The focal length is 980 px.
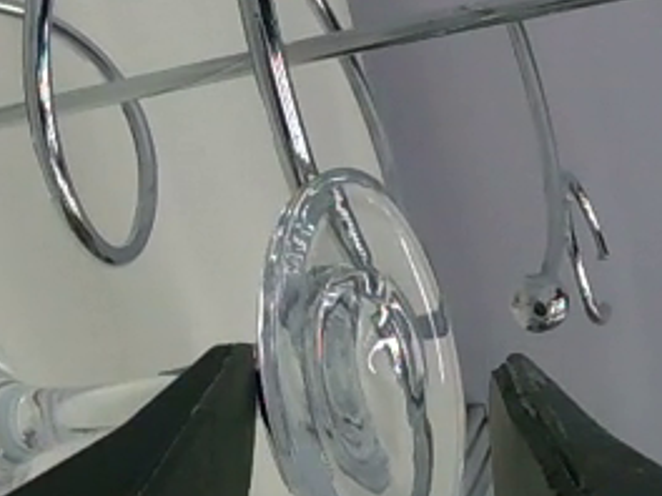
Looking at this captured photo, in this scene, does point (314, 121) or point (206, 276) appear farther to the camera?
point (314, 121)

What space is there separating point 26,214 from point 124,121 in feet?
0.296

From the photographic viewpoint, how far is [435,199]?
883mm

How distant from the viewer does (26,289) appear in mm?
427

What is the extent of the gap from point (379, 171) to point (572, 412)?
27.65 inches

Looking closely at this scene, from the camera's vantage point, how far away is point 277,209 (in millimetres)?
638

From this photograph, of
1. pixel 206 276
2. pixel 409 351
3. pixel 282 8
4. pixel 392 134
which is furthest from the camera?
pixel 392 134

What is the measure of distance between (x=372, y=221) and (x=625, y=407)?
2.511ft

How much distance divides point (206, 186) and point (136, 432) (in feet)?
1.527

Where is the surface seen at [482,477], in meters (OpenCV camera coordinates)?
(0.142, 0.215, 0.913)

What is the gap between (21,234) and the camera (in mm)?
430

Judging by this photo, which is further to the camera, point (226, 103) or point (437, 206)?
point (437, 206)

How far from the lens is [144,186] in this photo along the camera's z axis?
50.8 centimetres

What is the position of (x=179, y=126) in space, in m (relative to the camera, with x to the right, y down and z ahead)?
(-0.084, -0.068, 0.551)

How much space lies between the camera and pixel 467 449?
882 millimetres

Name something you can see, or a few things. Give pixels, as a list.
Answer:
- wine glass rack [374,36]

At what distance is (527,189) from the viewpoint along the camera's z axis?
0.847 metres

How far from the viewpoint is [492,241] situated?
87.6 centimetres
